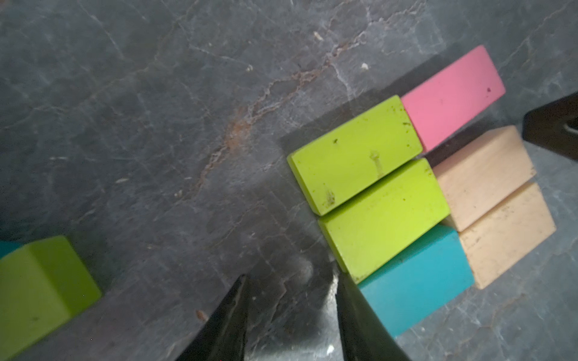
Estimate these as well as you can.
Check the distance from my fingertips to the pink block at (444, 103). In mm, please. 116
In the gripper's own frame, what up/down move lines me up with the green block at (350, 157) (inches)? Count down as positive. -2
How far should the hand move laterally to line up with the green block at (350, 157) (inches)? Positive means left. -1
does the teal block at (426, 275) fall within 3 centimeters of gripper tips no
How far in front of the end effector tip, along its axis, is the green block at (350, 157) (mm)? 24
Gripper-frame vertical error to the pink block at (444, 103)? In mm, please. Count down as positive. -72
